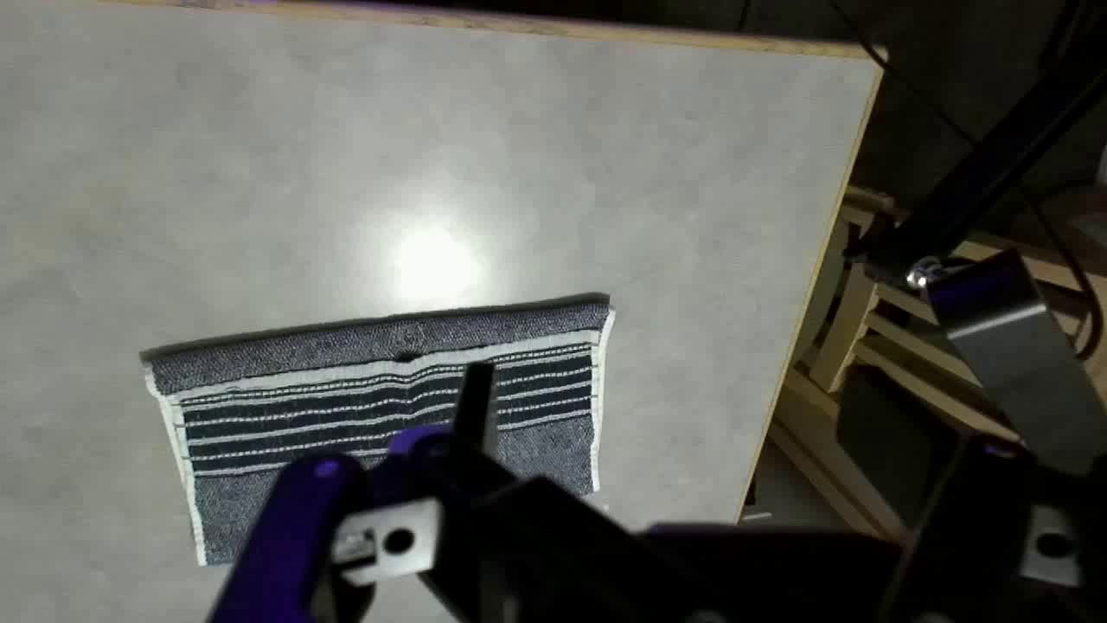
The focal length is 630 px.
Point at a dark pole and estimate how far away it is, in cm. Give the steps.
Position in the image: (995, 156)
Edge pixels: (985, 135), (1023, 175)
Apparent span = sqrt((1023 - 985)^2 + (175 - 135)^2) = 55 px
True span: about 3.2 cm
Depth = focal length * true span / apparent span = 630 * 3.2 / 55 = 36.7 cm
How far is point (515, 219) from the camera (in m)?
0.573
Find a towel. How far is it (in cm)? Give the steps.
Position in the image: (293, 420)
Edge pixels: (177, 458), (600, 387)
Apparent span = sqrt((600 - 177)^2 + (458 - 387)^2) = 429 px
True span: about 40.6 cm
Depth = focal length * true span / apparent span = 630 * 40.6 / 429 = 59.6 cm
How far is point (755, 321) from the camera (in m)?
0.719
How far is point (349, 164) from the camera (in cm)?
50.6
